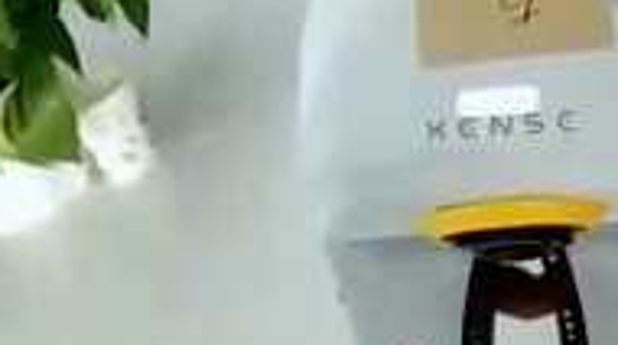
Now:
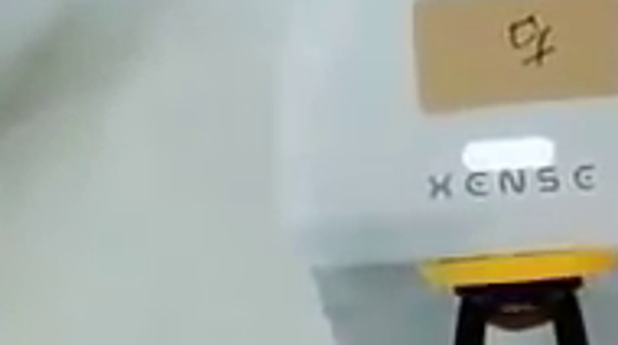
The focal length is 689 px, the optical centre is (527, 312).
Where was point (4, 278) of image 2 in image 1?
[203, 276]
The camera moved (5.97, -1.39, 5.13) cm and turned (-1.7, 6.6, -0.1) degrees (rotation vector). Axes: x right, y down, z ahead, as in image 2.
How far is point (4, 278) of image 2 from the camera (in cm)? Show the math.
In image 1: (203, 276)
Lens distortion: too large to triangulate
Estimated depth ≈ 31.8 cm
